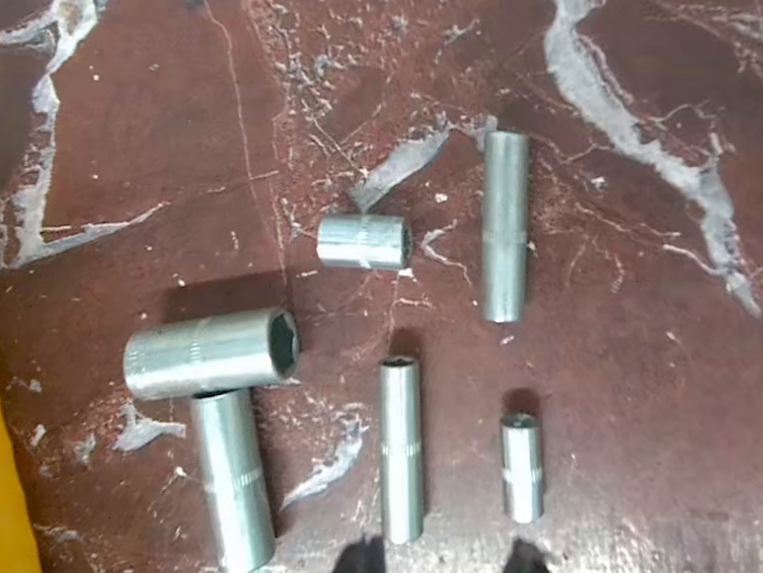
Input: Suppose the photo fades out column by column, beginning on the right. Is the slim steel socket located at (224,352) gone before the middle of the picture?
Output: no
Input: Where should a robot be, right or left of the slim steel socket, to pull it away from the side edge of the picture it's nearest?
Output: right
